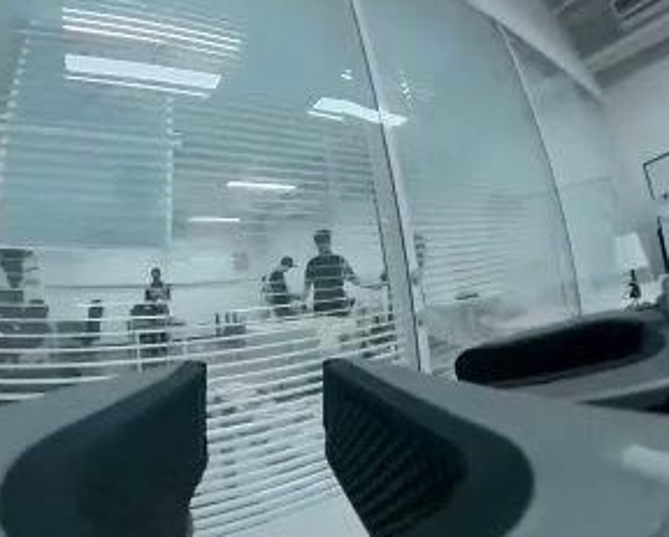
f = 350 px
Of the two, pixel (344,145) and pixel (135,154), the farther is pixel (344,145).
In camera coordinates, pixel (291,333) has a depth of 68.8 cm.
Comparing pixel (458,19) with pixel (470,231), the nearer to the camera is pixel (470,231).
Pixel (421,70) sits 99.5 cm from the camera.
